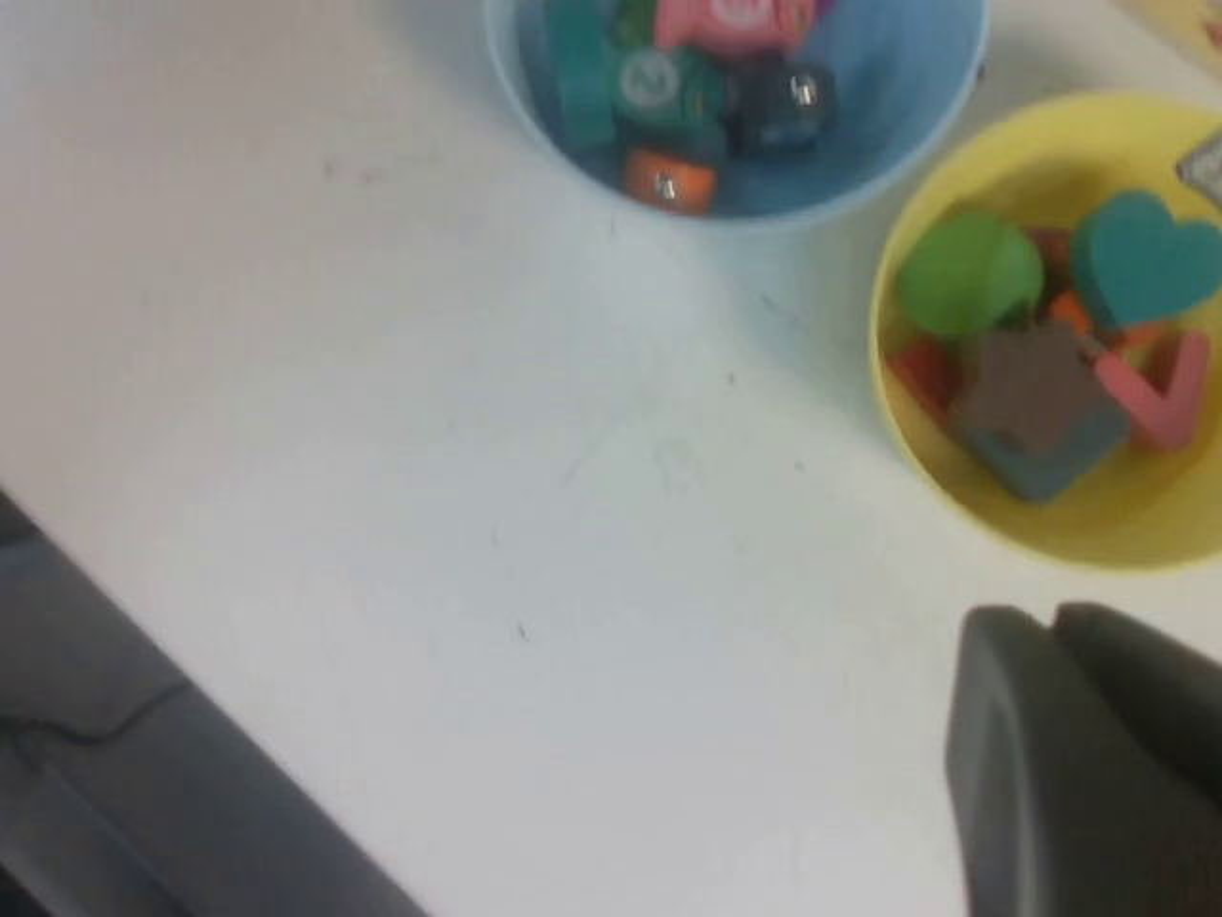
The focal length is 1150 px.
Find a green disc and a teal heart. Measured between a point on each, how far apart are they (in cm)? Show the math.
Green disc: pixel (972, 274), depth ≈ 30.0 cm
Teal heart: pixel (1146, 258), depth ≈ 29.1 cm
Difference across the image ≈ 4.0 cm
Depth difference = 30.0 - 29.1 = 0.9 cm
Total distance = √(difference across the image² + depth difference²) = √(4.0² + 0.9²) = 4.1 cm
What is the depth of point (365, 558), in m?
0.324
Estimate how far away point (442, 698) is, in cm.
32.2
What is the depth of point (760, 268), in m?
0.329
